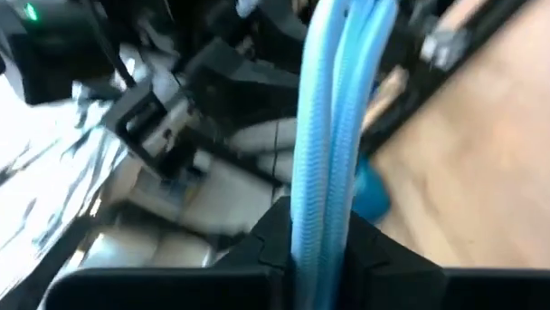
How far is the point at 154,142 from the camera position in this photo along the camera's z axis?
0.173 metres

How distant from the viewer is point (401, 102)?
588mm

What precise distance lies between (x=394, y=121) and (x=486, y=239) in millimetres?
298

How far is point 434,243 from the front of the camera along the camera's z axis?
0.393m

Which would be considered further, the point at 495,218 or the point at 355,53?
the point at 495,218

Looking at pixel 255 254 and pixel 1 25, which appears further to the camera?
pixel 1 25

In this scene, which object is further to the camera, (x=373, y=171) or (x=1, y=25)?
(x=373, y=171)

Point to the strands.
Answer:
(332, 110)

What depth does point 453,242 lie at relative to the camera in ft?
1.212

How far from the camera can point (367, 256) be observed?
0.062 meters

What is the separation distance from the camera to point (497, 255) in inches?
12.54

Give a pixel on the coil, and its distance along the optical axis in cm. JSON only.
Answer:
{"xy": [320, 205], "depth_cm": 6.7}

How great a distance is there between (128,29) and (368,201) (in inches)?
16.30

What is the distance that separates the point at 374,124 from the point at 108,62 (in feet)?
1.732

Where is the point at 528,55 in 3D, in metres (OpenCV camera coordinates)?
(0.357, -0.140, 0.409)

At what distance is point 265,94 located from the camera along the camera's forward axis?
164 millimetres

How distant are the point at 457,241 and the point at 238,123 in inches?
13.29

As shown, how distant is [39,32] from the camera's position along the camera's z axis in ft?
0.565

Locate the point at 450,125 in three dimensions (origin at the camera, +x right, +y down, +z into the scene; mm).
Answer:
(286, -48, 472)
